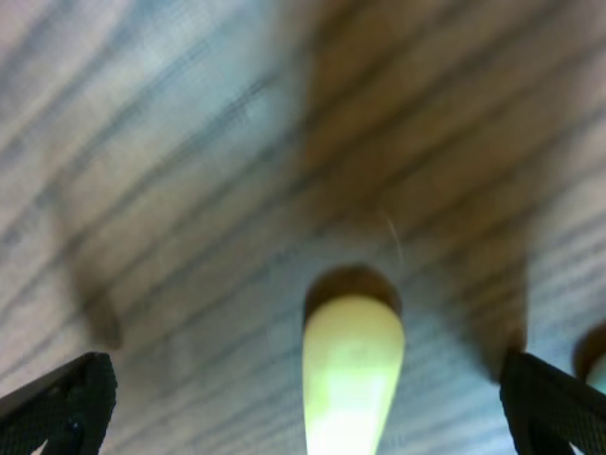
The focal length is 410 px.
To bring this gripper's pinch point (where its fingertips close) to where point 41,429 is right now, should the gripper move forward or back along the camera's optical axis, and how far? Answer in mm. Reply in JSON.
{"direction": "back", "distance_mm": 24}

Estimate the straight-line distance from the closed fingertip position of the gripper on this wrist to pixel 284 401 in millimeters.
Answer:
16

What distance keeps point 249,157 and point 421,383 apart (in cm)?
6.8

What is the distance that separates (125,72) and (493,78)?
6.6 centimetres

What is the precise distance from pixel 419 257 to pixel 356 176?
22mm

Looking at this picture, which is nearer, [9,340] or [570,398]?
[570,398]

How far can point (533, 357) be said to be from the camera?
8.8 cm

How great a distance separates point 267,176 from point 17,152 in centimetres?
5.1

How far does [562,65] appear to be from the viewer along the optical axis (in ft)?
0.228

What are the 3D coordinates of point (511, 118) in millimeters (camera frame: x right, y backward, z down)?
(38, -73, -20)

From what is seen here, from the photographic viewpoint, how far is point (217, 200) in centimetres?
8.4

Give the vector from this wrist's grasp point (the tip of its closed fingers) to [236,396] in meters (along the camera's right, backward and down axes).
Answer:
(-0.017, -0.011, 0.009)

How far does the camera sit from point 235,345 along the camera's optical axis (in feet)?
0.326

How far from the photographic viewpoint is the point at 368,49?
7.0cm

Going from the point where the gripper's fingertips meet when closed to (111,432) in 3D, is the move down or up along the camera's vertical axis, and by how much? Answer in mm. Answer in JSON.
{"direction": "down", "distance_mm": 24}

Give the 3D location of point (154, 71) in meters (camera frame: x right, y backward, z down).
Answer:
(-0.027, -0.074, -0.028)

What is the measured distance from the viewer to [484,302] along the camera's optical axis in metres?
0.090

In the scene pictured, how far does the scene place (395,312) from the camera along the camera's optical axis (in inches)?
3.64

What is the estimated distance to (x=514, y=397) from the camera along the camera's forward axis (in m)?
0.090

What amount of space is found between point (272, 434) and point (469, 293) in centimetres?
6.5

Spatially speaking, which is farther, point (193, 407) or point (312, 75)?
point (193, 407)

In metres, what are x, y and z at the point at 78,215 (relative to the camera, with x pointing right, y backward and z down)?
(-0.048, -0.087, -0.003)

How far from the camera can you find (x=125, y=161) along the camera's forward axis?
0.082 meters

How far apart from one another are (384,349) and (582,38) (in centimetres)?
6.7

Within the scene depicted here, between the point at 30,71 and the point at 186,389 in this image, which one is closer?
the point at 30,71
